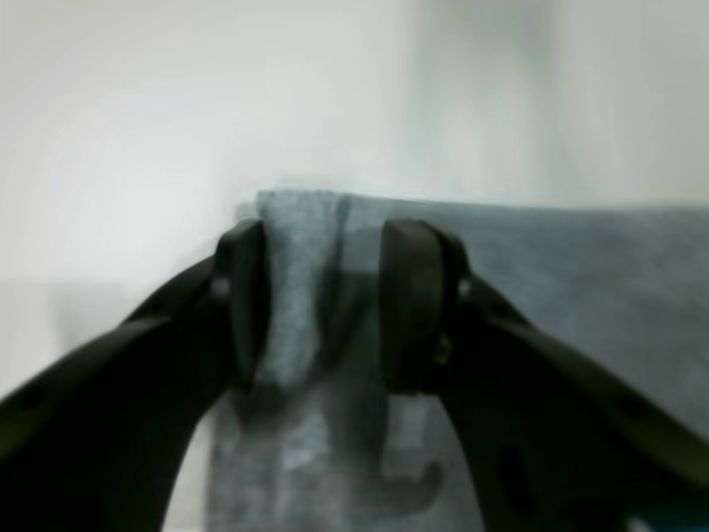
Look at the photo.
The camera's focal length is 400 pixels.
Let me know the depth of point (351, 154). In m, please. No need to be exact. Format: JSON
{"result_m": 0.14}
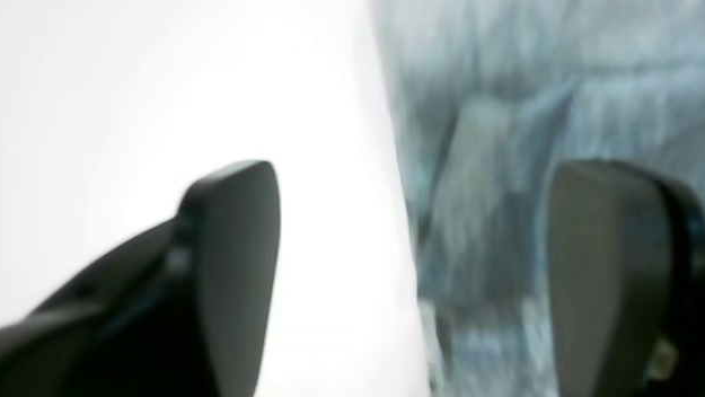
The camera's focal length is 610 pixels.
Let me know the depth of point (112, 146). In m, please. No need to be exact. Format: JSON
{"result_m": 0.24}
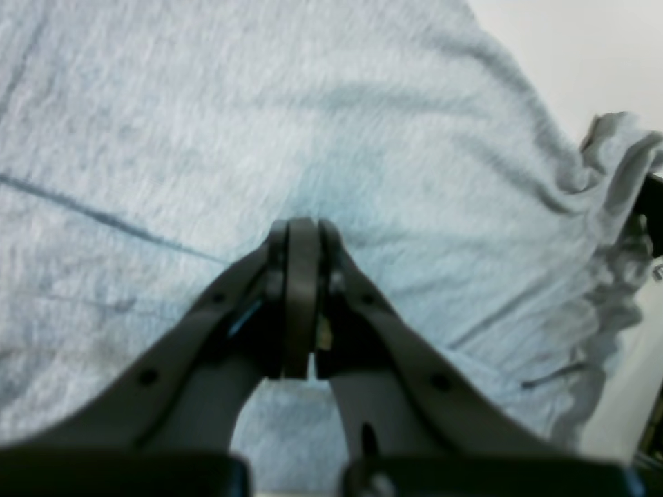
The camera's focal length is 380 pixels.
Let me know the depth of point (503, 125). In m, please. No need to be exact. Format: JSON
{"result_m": 0.31}
